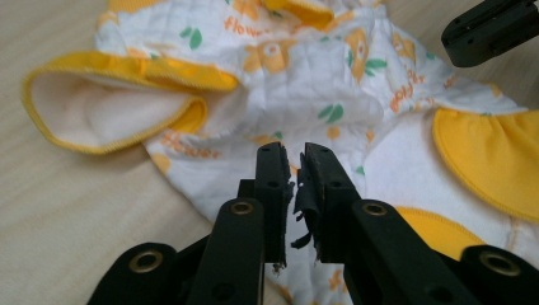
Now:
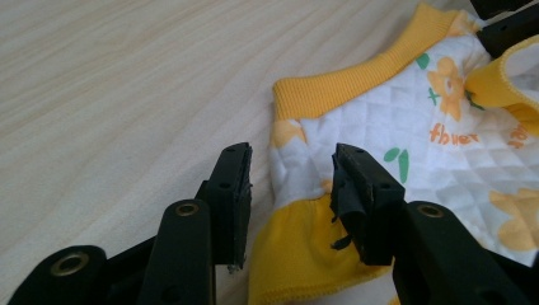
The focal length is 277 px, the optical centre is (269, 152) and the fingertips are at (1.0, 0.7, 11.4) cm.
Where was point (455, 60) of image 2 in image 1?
out of view
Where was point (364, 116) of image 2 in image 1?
[167, 9]
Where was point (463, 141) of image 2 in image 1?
[258, 34]
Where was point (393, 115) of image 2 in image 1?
[191, 7]
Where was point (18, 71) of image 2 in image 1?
out of view
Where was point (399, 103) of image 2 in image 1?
[197, 2]
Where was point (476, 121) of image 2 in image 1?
[273, 24]
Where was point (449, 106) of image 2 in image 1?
[245, 8]
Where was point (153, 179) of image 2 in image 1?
out of view
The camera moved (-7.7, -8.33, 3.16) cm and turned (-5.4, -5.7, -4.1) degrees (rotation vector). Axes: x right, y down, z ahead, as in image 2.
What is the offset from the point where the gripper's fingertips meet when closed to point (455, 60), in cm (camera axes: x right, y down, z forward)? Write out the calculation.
In image 1: out of view, so can't triangulate
Depth ≈ 13.4 cm
Right of the camera = (x - centre x) * depth / focal length = (455 - 269) * 13.4 / 277 = 9.0 cm
Down from the camera = (y - centre y) * depth / focal length = (60 - 152) * 13.4 / 277 = -4.5 cm
From the fingertips = (right, down, depth) - fingertips = (9.0, -4.5, 13.4) - (1.0, 0.7, 11.4) = (8.0, -5.2, 2.0) cm
Between the fingers? no
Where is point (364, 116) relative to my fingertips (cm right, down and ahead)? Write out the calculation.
In image 1: (167, 9)
Lens distortion: small
With the camera's turn undone = (167, 9) rotated by (5.4, 5.7, 4.1) degrees = (204, -27)
Parallax in x = 204 - 364 = -160 px
Pixels from centre = 204 - 269 = -65 px
Depth = (focal length * move right - pixels from centre * move ahead) / parallax = (277 * (-7.7) - (-65) * 3.16) / (-160) = (-2132.9 - (-205.4)) / (-160) = -1927.5 / (-160) = 12.0 cm
Right of the camera = (x - centre x) * depth / focal length = (364 - 269) * 12.0 / 277 = 4.1 cm
Down from the camera = (y - centre y) * depth / focal length = (116 - 152) * 12.0 / 277 = -1.6 cm
From the fingertips = (right, down, depth) - fingertips = (4.1, -1.6, 12.0) - (1.0, 0.7, 11.4) = (3.1, -2.3, 0.6) cm
Between the fingers? no
